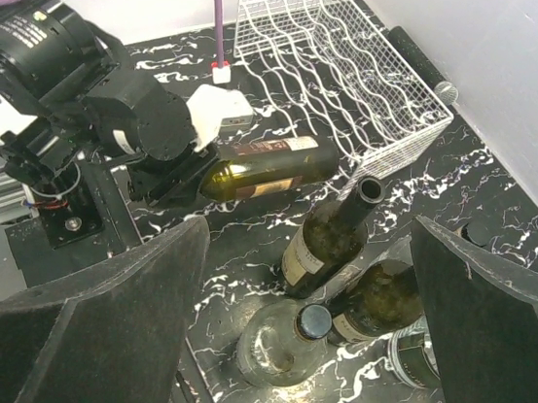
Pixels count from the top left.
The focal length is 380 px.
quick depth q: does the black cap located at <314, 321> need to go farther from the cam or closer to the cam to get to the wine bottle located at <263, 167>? Farther
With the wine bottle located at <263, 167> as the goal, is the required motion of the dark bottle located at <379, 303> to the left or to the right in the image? Left
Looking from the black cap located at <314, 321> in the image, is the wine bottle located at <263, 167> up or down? Up
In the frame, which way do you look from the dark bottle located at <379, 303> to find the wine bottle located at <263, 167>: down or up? Up
